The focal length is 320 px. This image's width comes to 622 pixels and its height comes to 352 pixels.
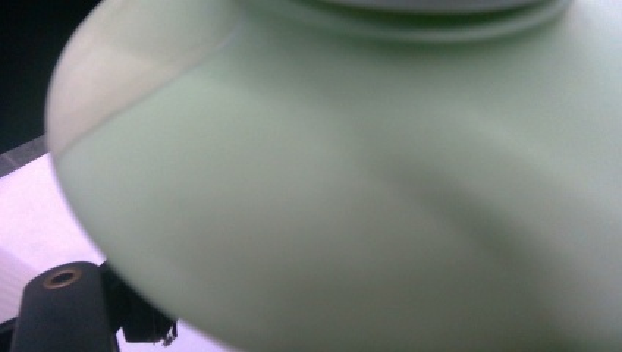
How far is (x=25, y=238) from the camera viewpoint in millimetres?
314

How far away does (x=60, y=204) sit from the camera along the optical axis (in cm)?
33.9

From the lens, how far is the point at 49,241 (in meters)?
0.31

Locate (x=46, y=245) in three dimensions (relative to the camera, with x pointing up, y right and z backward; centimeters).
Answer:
(-6.9, -25.8, -30.9)

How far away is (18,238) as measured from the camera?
0.31 meters

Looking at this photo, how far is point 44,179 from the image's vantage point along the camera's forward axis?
0.36 m

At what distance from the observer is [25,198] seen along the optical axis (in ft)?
1.12

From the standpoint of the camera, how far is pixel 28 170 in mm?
368

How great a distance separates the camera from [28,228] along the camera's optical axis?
321 mm
